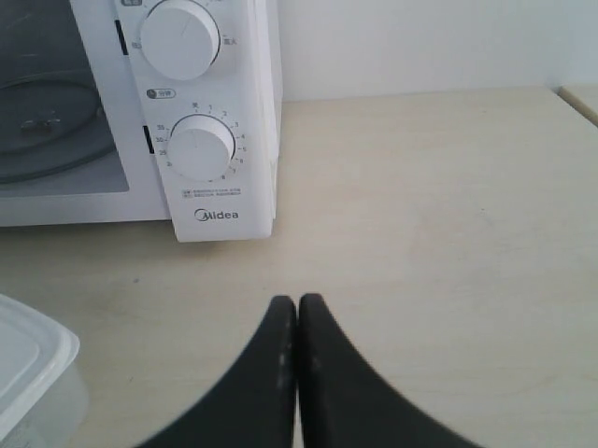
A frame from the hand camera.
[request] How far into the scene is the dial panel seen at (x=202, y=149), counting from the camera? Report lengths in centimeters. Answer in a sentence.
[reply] It's about 32.8 cm away.
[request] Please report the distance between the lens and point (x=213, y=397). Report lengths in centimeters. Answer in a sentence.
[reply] I'd estimate 7.3 cm.
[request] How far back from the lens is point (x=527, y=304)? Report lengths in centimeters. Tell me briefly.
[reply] Depth: 34.8 cm.
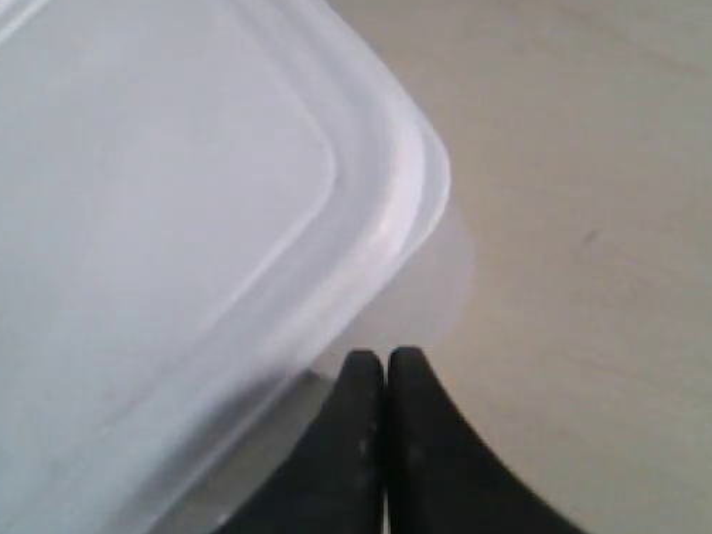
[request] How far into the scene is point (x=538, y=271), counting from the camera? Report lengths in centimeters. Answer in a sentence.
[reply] It's about 17.3 cm away.
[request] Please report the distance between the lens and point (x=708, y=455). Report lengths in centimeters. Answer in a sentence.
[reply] I'd estimate 14.5 cm.
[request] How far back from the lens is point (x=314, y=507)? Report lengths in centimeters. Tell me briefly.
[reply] Depth: 7.4 cm.
